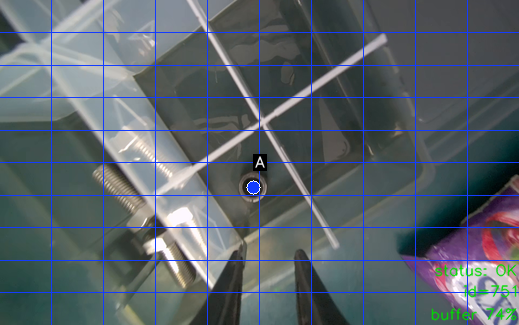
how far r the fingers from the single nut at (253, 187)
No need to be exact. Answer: ~5 cm.
